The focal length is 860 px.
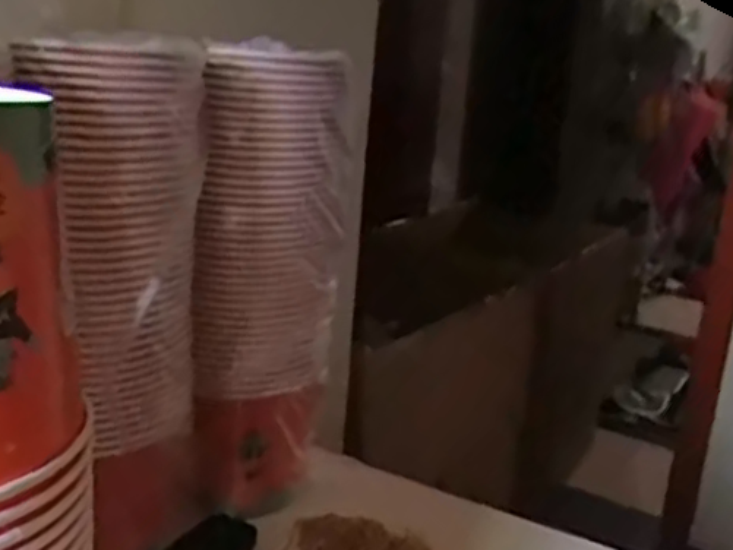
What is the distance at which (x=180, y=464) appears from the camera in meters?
0.729

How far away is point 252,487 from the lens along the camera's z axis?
0.786m

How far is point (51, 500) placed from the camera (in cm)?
32.4

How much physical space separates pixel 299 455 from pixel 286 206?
24.0 cm

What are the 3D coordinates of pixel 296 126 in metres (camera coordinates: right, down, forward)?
(-0.058, -0.121, 0.701)

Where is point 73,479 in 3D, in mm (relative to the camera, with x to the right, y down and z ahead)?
(-117, 82, 339)

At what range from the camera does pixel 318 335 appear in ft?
2.601

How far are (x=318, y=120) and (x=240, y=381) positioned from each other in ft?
0.768

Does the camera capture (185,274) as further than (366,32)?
No

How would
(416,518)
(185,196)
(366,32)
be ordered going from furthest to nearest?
(366,32)
(416,518)
(185,196)

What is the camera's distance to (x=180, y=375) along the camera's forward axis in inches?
27.39

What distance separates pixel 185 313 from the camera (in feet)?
2.224

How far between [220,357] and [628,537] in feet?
5.522

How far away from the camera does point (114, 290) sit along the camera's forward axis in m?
0.599

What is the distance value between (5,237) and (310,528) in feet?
1.829

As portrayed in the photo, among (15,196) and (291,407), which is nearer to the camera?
(15,196)

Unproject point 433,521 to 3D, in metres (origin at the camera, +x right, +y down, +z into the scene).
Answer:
(0.071, 0.261, 0.913)

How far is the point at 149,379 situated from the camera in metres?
0.647

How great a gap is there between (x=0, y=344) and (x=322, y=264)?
0.493 meters

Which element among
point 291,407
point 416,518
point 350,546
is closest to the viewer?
point 350,546

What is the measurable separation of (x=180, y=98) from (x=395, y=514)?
53.7 cm

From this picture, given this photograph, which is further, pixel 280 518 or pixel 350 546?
pixel 280 518

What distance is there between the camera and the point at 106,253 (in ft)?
1.935
